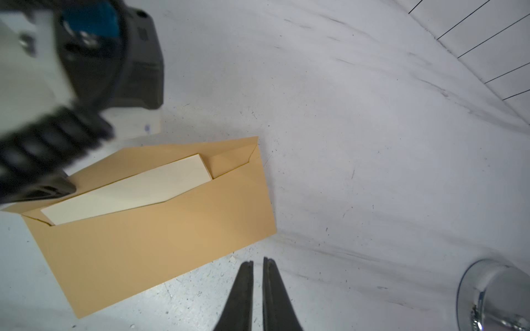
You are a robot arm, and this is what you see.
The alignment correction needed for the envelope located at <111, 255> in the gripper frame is 15.5 cm left and 7.7 cm down.
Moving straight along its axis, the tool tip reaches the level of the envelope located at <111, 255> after 6.9 cm.
